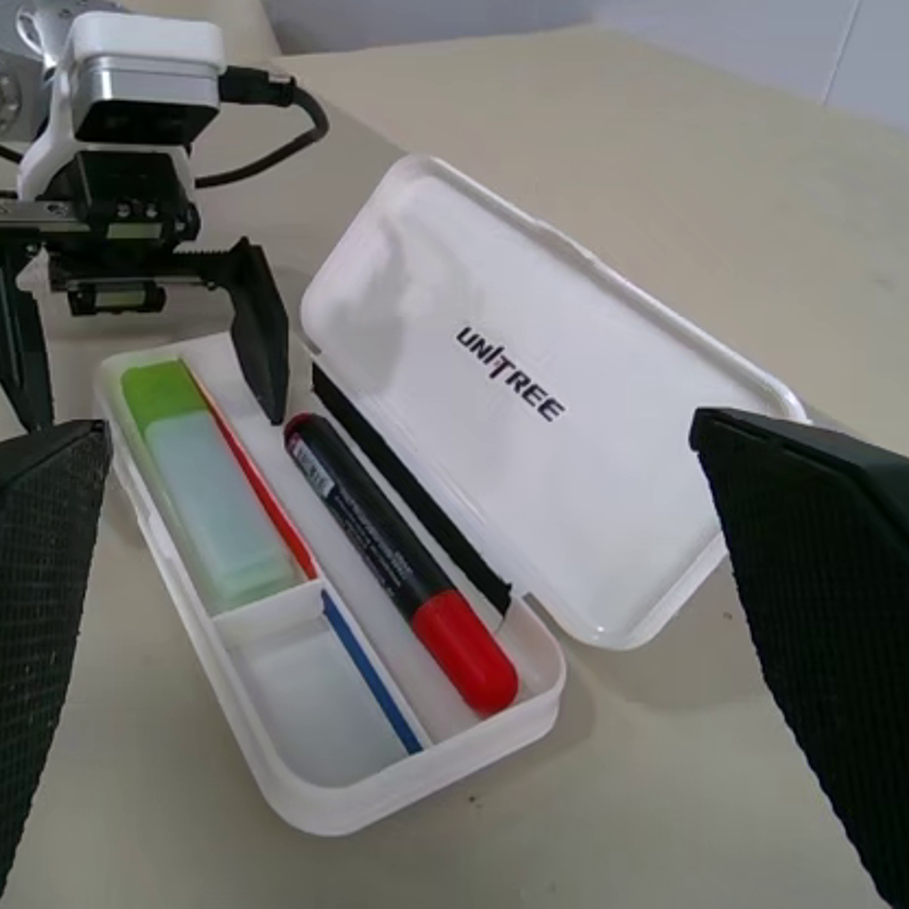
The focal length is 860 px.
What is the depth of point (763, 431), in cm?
8.9
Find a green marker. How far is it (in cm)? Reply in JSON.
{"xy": [243, 558], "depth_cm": 28.5}
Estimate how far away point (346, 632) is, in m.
0.26
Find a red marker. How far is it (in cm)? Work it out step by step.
Position in the image: (442, 619)
Edge pixels: (379, 577), (423, 545)
Size in the image = √((423 − 379)² + (577 − 545)²) = 54 px
Real size ≈ 1.7 cm
Distance = focal length × real size / size in the image = 860 × 1.7 / 54 = 27.1 cm
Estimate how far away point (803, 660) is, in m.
0.08
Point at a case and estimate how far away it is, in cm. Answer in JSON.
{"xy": [525, 379], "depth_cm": 29.3}
